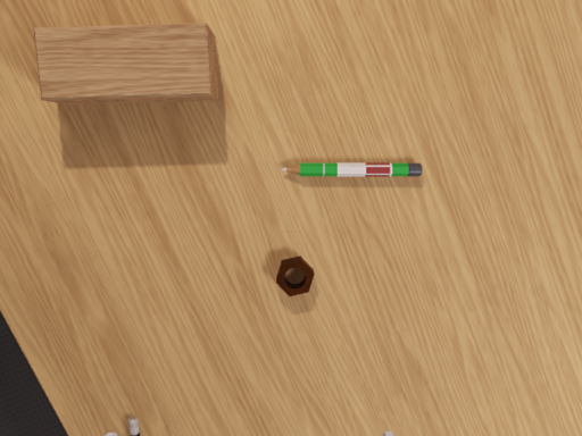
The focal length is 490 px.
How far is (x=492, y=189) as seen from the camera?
0.368 meters

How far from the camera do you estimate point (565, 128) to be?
36.2 cm

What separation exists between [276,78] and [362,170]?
0.091 metres

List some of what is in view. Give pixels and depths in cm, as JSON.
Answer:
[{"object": "nut", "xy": [299, 286], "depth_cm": 36.6}, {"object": "pencil", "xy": [356, 169], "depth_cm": 35.4}, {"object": "block", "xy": [126, 64], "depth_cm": 30.9}]

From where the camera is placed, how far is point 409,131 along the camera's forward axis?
360 millimetres

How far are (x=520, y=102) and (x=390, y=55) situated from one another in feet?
0.336

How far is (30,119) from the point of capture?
13.95 inches

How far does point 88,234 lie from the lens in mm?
368

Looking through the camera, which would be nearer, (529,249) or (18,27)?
(18,27)

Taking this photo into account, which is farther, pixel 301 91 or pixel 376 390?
pixel 376 390

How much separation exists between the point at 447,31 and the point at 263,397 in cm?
31.3

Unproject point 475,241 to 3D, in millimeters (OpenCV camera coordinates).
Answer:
(142, 18, 374)

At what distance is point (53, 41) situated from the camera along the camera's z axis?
1.006ft

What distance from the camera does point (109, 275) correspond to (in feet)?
1.224

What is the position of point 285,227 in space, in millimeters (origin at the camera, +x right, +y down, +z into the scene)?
(-4, 7, 370)

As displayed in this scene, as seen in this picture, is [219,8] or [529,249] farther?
[529,249]

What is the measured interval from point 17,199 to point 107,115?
0.306ft

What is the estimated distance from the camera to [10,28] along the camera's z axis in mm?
345
